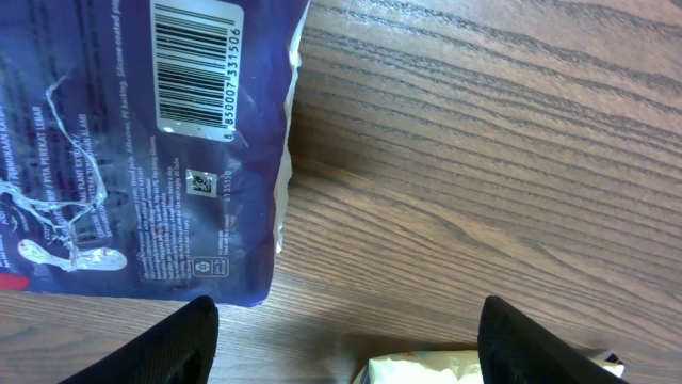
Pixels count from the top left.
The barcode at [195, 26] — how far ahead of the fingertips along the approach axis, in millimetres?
11mm
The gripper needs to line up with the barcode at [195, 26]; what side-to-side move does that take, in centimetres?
3.1cm left
